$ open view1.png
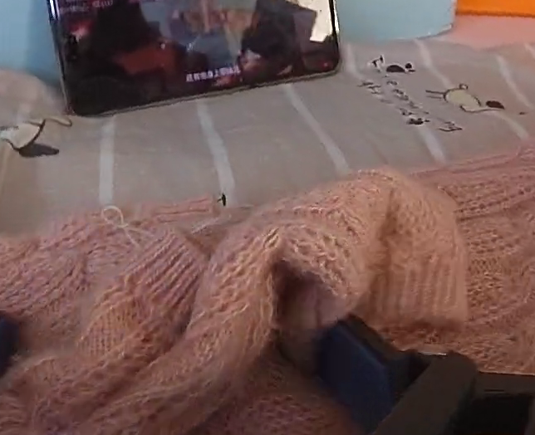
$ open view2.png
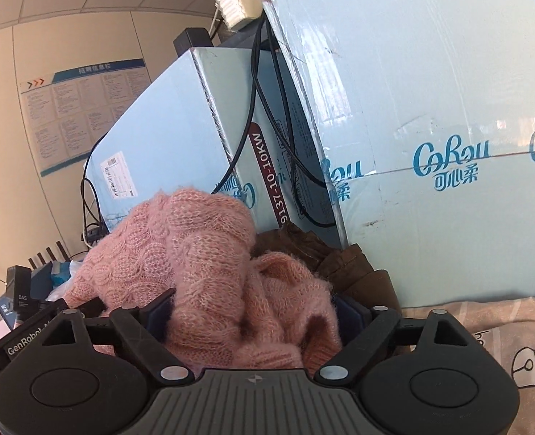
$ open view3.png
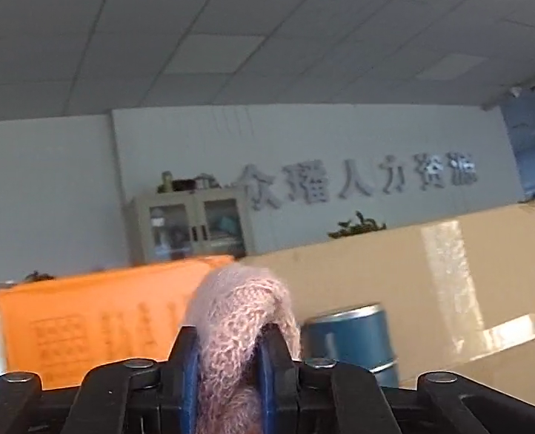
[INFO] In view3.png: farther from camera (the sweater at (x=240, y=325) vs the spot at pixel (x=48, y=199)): the spot at pixel (x=48, y=199)
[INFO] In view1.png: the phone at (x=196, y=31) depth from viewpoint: 32.1 cm
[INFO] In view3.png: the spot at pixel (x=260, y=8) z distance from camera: 321.2 cm
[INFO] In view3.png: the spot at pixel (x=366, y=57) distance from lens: 423.9 cm
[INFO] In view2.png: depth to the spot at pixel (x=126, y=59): 186.1 cm
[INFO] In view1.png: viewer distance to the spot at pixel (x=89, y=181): 24.1 cm
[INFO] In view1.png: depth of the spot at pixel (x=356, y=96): 32.4 cm
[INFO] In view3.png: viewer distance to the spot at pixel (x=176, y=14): 306.1 cm
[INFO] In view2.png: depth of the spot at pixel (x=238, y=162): 23.5 cm
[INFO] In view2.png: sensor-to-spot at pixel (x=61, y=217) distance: 147.0 cm
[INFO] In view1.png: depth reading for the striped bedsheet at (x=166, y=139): 27.7 cm
